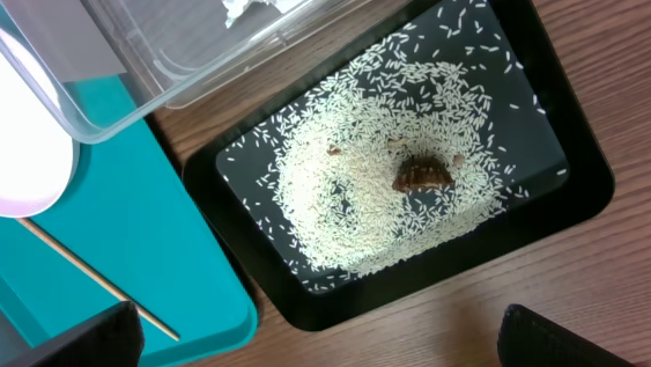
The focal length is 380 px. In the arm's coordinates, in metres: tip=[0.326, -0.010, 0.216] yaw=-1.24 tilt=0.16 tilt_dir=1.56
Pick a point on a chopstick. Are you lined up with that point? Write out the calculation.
Chopstick: at (27, 222)
Going straight down, the gripper lands at: (362, 130)
Error right in the picture ≈ -0.344 m
Error up in the picture ≈ -0.112 m
Picture right, in the arm's axes = (cos(yaw), sin(yaw)) = (cos(-1.24), sin(-1.24)) = (0.325, -0.946)
Picture up, in the arm's axes = (-sin(yaw), cos(yaw)) = (0.946, 0.325)
Move = error right · picture right + error up · picture up = -0.344 · (0.325, -0.946) + (-0.112) · (0.946, 0.325) = (-0.218, 0.289) m
Target = tip + move = (0.326, -0.010) + (-0.218, 0.289) = (0.108, 0.279) m
Distance to move = √((-0.218)² + 0.289²) = 0.362 m
Lined up (within 0.02 m)? 0.362 ≥ 0.02, so no
